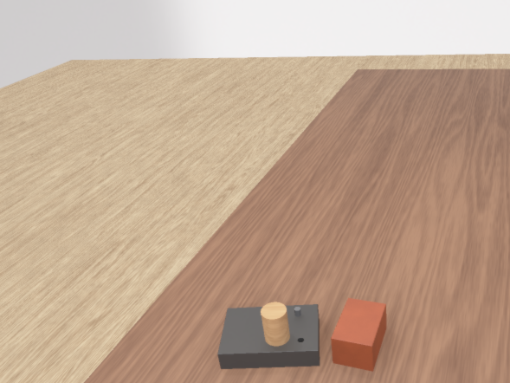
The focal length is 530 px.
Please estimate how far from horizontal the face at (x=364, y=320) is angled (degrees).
0

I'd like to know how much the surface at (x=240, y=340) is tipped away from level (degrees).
0

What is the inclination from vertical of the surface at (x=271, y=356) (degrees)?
2

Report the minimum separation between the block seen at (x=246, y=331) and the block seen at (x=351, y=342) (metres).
0.014

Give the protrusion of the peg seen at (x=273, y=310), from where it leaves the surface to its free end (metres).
0.037

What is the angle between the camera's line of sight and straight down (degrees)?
63

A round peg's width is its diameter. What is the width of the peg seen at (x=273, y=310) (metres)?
0.027

